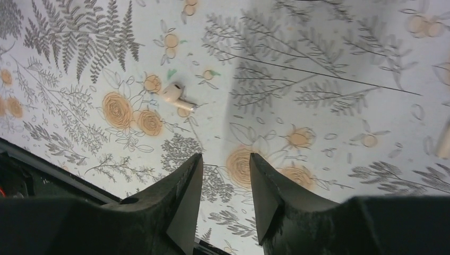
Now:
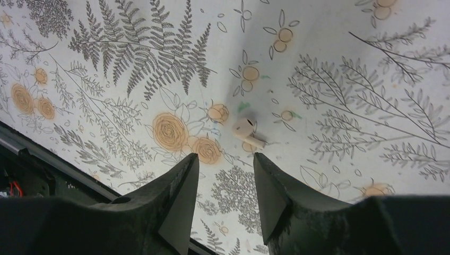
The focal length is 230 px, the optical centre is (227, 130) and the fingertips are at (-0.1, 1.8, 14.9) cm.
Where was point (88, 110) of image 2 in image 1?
[48, 102]
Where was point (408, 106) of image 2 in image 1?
[306, 46]
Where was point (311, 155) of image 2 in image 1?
[236, 110]
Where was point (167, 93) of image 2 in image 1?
[109, 73]
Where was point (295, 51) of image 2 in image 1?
[202, 12]
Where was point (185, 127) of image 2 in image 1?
[129, 103]
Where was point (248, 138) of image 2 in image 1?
[181, 104]
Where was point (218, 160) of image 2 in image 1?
[161, 131]
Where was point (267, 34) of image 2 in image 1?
[177, 1]
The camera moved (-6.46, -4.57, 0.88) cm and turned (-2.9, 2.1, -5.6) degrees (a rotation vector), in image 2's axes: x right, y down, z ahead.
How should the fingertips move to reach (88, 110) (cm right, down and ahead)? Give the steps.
Match in image 1: (48, 102)
Lens distortion: small
Corrected for the turn = (48, 102) rotated by (2.9, -2.1, 5.6) degrees = (37, 71)
Disparity in x = 37 - 88 = -51 px
Pixels from centre = 37 - 227 = -190 px
Depth = (focal length * move right - pixels from centre * move ahead) / disparity = (230 * (-6.46) - (-190) * 0.88) / (-51) = (-1485.8 - (-167.2)) / (-51) = -1318.6 / (-51) = 25.9 cm
Right of the camera ~ -15.8 cm
Down from the camera ~ -2.3 cm
Offset = (right, down, depth) - fingertips = (-15.8, -2.3, 25.9) - (-0.1, 1.8, 14.9) = (-15.7, -4.1, 11.0) cm
Between the fingers? no
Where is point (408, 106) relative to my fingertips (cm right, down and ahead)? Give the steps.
Match in image 1: (306, 46)
Lens distortion: small
Corrected for the turn = (306, 46) rotated by (2.9, -2.1, 5.6) degrees = (307, 42)
Disparity in x = 307 - 408 = -101 px
Pixels from centre = 307 - 227 = 80 px
Depth = (focal length * move right - pixels from centre * move ahead) / disparity = (230 * (-6.46) - 80 * 0.88) / (-101) = (-1485.8 - 70.4) / (-101) = -1556.2 / (-101) = 15.4 cm
Right of the camera ~ 12.3 cm
Down from the camera ~ -1.6 cm
Offset = (right, down, depth) - fingertips = (12.3, -1.6, 15.4) - (-0.1, 1.8, 14.9) = (12.4, -3.4, 0.5) cm
Between the fingers? no
